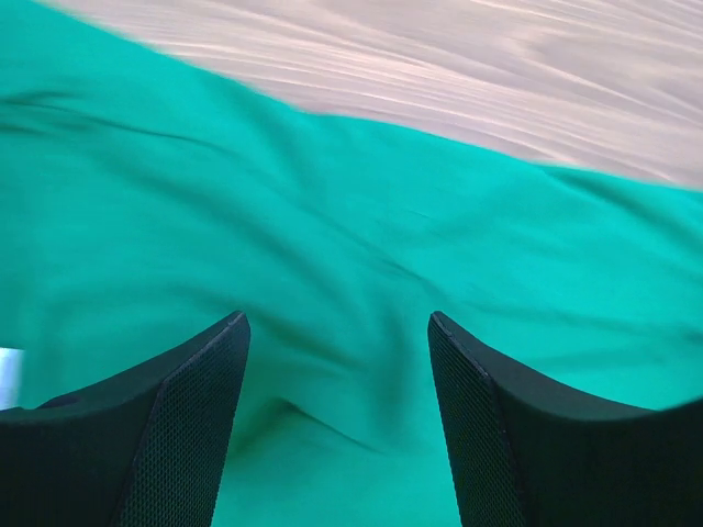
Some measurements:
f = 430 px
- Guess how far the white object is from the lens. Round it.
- Close to 17 cm.
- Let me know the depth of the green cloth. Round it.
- 19 cm.
